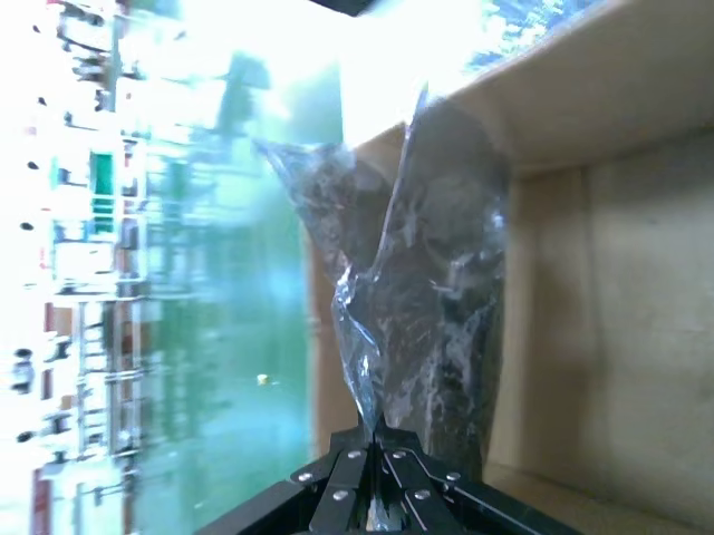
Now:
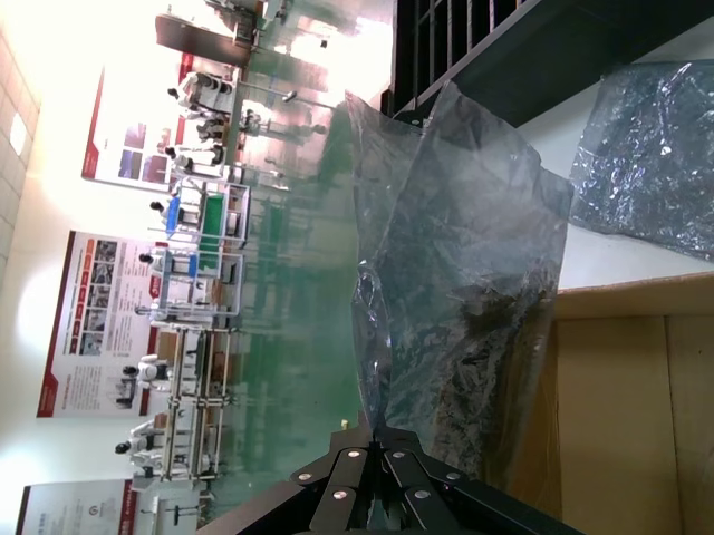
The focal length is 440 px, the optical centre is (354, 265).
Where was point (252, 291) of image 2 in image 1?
[158, 255]
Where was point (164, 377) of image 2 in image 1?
[65, 355]
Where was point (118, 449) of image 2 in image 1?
[21, 438]
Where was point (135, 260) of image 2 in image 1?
[15, 229]
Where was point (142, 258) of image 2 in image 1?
[23, 226]
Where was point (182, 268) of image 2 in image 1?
[73, 234]
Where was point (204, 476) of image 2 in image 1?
[125, 452]
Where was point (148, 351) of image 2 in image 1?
[45, 329]
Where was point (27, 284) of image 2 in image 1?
out of view
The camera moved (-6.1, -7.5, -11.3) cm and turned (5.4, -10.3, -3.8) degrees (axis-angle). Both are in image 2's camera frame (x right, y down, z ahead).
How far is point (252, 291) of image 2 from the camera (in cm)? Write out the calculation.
In image 1: (158, 255)
Lens distortion: small
Corrected for the turn = (158, 255) rotated by (-5.4, 10.3, 3.8) degrees = (246, 286)
Parallax in x = 246 - 252 = -6 px, too small to triangulate
Depth by eye ≈ 581.6 cm
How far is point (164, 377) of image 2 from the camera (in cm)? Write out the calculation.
In image 1: (65, 355)
Lens distortion: small
Corrected for the turn = (65, 355) rotated by (-5.4, 10.3, 3.8) degrees = (157, 373)
Parallax in x = 157 - 164 = -7 px, too small to triangulate
Depth by eye ≈ 605.9 cm
